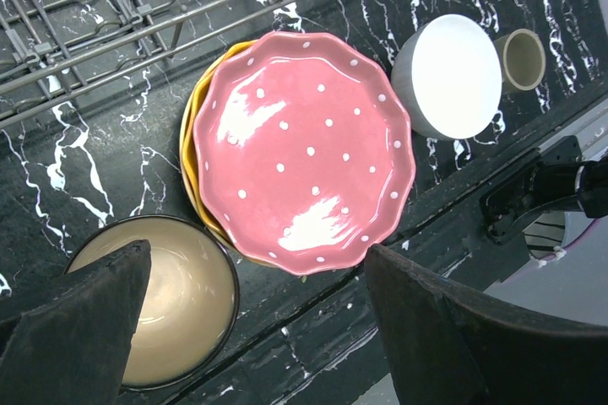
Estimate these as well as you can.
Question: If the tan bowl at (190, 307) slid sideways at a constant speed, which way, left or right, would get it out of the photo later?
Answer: right

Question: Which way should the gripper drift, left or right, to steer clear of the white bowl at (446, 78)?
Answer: left

